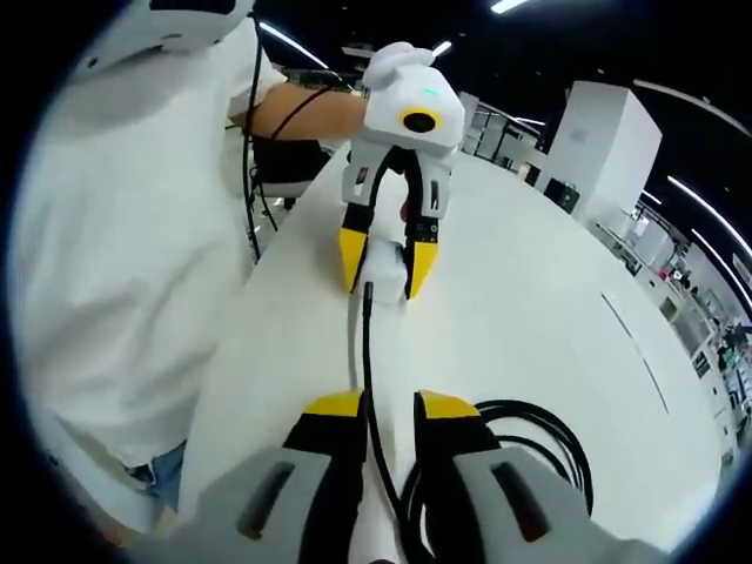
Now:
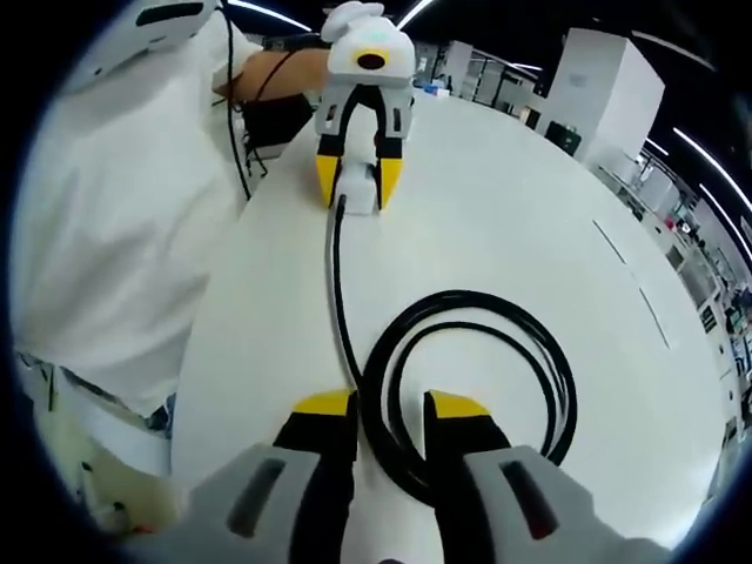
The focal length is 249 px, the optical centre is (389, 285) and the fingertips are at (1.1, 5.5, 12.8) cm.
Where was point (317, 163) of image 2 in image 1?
[341, 238]
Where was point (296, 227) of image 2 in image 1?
[312, 310]
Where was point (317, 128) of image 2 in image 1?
[344, 193]
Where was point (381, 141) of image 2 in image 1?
[413, 218]
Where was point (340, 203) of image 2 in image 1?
[366, 294]
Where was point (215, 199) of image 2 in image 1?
[216, 263]
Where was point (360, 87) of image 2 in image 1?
[396, 149]
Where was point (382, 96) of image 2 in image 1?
[419, 164]
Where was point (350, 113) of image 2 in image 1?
[380, 178]
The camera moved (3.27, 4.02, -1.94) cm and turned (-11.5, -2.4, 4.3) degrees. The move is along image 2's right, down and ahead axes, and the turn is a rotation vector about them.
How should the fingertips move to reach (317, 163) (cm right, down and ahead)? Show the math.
Match in image 1: (341, 238)
Lens distortion: too large to triangulate
Depth by eye ≈ 20.7 cm
Right of the camera ≈ -6.8 cm
Down from the camera ≈ -11.4 cm
Offset = (right, down, depth) − fingertips = (-6.8, -11.4, 20.7) − (1.1, 5.5, 12.8) = (-7.9, -16.9, 7.9) cm
Between the fingers? no
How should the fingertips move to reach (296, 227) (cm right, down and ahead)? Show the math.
Match in image 1: (312, 310)
Lens distortion: too large to triangulate
Depth by eye ≈ 20.5 cm
Right of the camera ≈ -8.2 cm
Down from the camera ≈ -5.1 cm
Offset = (right, down, depth) − fingertips = (-8.2, -5.1, 20.5) − (1.1, 5.5, 12.8) = (-9.3, -10.6, 7.7) cm
Between the fingers? no
